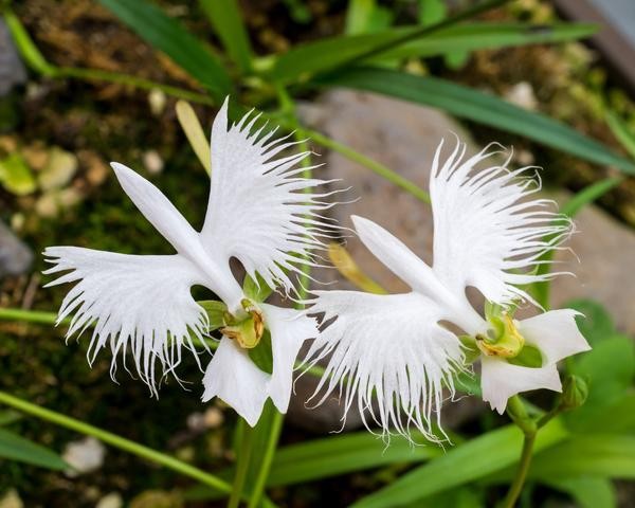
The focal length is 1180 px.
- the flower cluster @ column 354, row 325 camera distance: 12.9 cm.
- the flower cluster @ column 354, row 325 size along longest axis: 5.9 cm.
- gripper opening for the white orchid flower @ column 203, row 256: 3.3 cm.
